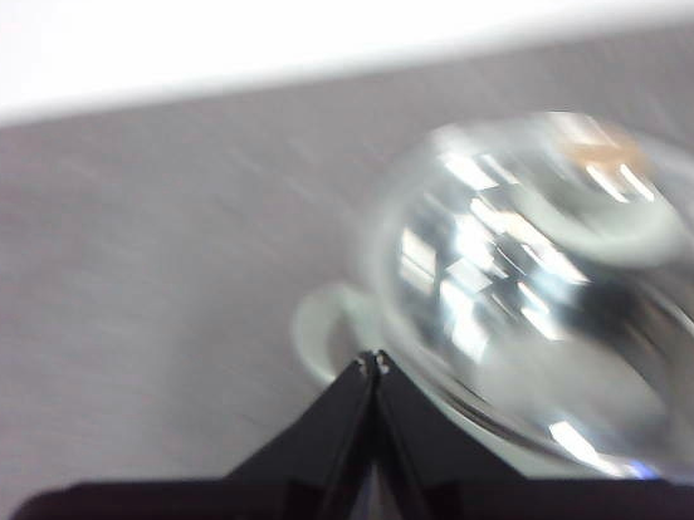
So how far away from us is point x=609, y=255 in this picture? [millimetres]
258 mm
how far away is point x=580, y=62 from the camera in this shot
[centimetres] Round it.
77 cm
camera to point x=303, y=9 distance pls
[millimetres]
753 mm
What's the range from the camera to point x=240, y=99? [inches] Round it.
30 in
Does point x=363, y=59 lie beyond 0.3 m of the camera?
yes
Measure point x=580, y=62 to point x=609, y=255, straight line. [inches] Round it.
24 in
